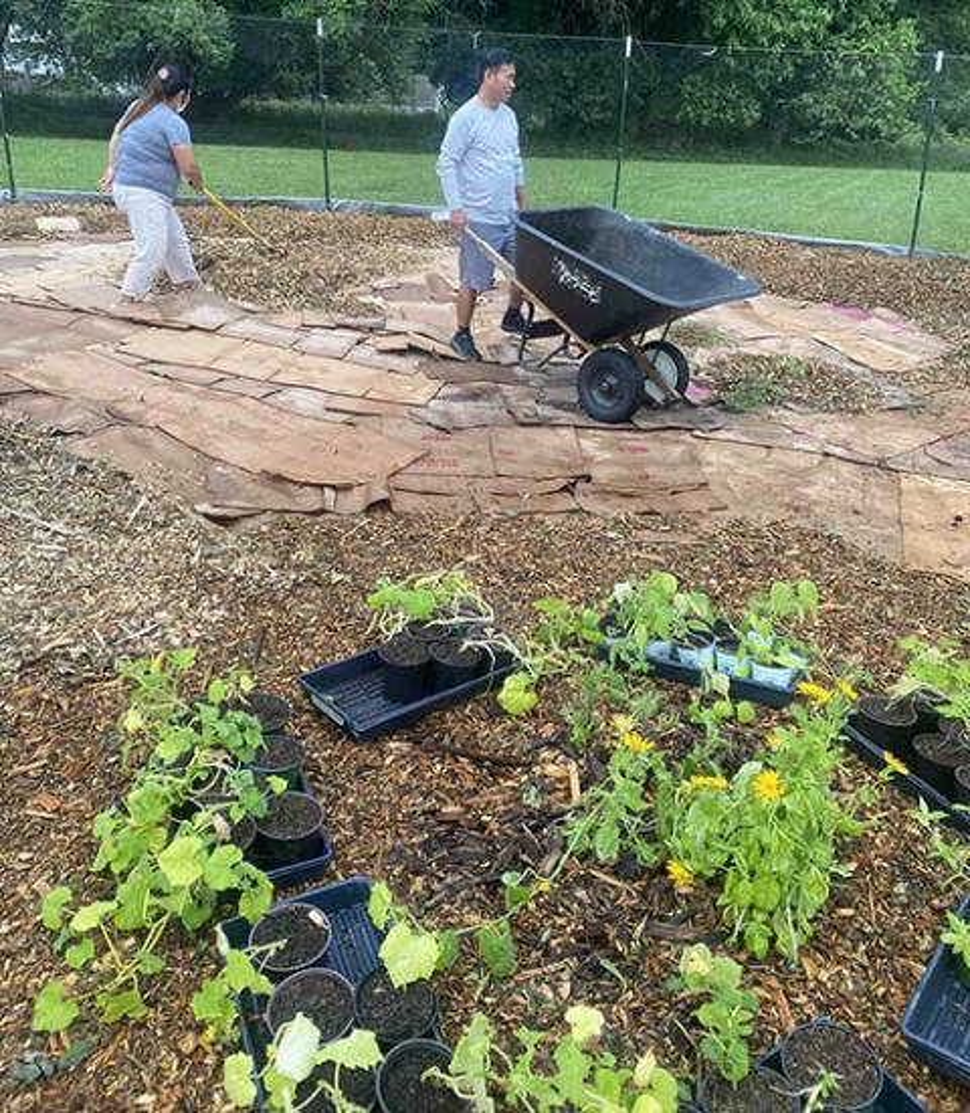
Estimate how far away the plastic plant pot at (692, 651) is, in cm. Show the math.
Endpoints: (699, 631), (699, 670)
Real span ≈ 11.5 cm
Span in pixels = 670 - 631 = 39 px
Focal length ≈ 1020 px
Distance from the camera = focal length × real span / span in pixels = 1020 × 11.5 / 39 = 300.8 cm
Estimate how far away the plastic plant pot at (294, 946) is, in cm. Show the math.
Endpoints: (251, 955), (329, 922)
Real span ≈ 17.2 cm
Span in pixels = √((329 - 251)² + (955 - 922)²) = 85 px
Distance from the camera = focal length × real span / span in pixels = 1020 × 17.2 / 85 = 206.4 cm
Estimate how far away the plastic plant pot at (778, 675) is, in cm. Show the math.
Endpoints: (751, 675), (799, 679)
Real span ≈ 13.8 cm
Span in pixels = √((799 - 751)² + (679 - 675)²) = 48 px
Distance from the camera = focal length × real span / span in pixels = 1020 × 13.8 / 48 = 293.2 cm
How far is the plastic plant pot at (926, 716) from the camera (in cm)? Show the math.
Endpoints: (923, 697), (926, 733)
Real span ≈ 9.8 cm
Span in pixels = √((926 - 923)² + (733 - 697)²) = 36 px
Distance from the camera = focal length × real span / span in pixels = 1020 × 9.8 / 36 = 277.7 cm
